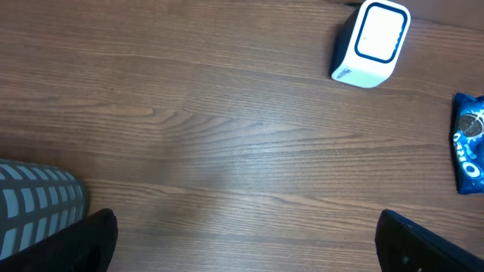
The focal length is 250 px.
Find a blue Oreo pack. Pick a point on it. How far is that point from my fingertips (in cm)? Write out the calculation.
Where the fingertips would meet: at (240, 223), depth ≈ 9.5 cm
Blue Oreo pack: at (467, 104), depth ≈ 46.5 cm
Ahead = object depth - fingertip depth = 46.5 - 9.5 = 37.0 cm
Right of the fingertips ≈ 43.1 cm
Down from the fingertips ≈ -9.6 cm
Straight-line distance = √(ahead² + right² + down²) = √(37.0² + 43.1² + (-9.6)²) = 57.6 cm
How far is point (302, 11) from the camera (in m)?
0.468
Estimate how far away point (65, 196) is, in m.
0.301
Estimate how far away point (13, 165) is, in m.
0.255
